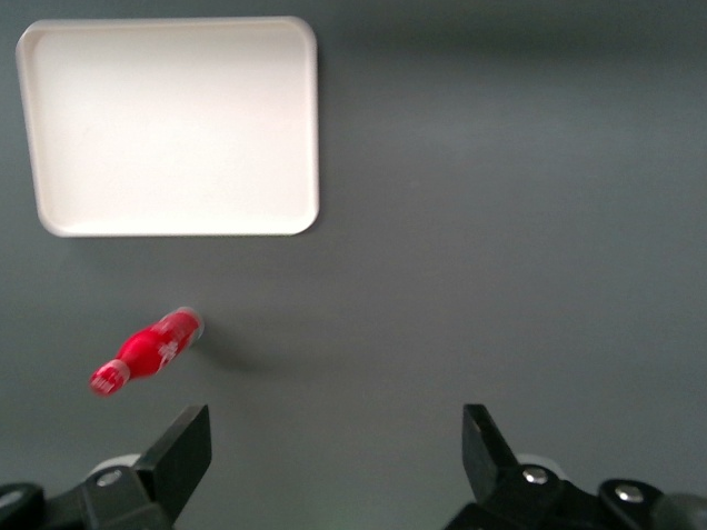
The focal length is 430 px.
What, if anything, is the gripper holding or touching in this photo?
The gripper is not holding or touching any object.
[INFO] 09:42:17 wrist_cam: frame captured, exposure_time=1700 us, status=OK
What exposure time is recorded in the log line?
The recorded exposure time is 1700 us.
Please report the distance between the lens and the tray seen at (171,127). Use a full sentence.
The tray seen at (171,127) sits 56.8 centimetres from the camera.
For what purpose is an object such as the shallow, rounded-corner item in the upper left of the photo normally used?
Holding or carrying items
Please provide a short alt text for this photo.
A small red bottle and a pale rectangular tray rest on a grey surface in front of two black gripper fingers.
